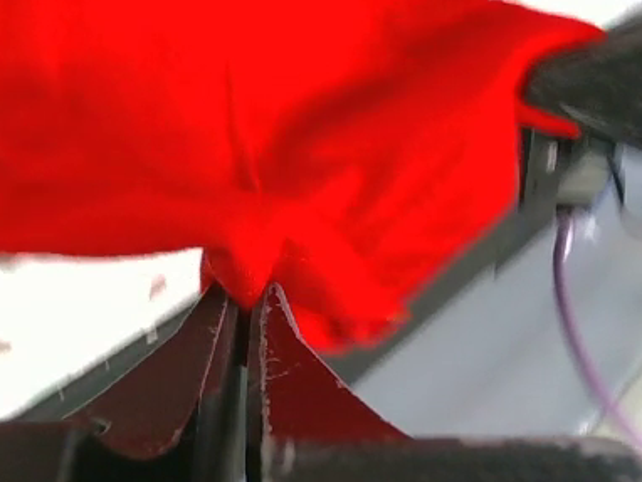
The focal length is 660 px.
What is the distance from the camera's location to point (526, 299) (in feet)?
1.532

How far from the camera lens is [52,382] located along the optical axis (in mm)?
207

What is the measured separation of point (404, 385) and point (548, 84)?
0.742ft

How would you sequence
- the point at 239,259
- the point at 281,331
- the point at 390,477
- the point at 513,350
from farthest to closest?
the point at 513,350
the point at 239,259
the point at 281,331
the point at 390,477

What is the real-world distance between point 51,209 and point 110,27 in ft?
0.161

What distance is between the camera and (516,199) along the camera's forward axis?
38.2 centimetres

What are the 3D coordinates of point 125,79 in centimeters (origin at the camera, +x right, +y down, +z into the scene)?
(-5.2, -4.3, 16.8)

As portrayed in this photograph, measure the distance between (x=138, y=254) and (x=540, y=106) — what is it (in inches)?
5.07

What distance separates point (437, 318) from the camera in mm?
377

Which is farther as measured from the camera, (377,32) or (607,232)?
(607,232)

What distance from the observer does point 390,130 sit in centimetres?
22.2

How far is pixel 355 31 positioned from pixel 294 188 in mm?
57

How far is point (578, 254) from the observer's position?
20.00 inches

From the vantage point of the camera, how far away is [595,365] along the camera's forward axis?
686mm

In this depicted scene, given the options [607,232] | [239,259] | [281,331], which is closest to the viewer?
[281,331]

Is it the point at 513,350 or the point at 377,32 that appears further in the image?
the point at 513,350

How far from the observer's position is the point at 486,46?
211mm

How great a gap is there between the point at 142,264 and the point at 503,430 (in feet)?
1.391

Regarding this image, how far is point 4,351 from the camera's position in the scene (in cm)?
18.9

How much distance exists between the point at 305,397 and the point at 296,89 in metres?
0.140

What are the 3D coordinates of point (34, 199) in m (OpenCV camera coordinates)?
(-0.074, -0.011, 0.163)

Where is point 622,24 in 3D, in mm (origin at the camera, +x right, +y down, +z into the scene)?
(90, -65, 195)

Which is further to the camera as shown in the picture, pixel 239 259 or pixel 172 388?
pixel 239 259
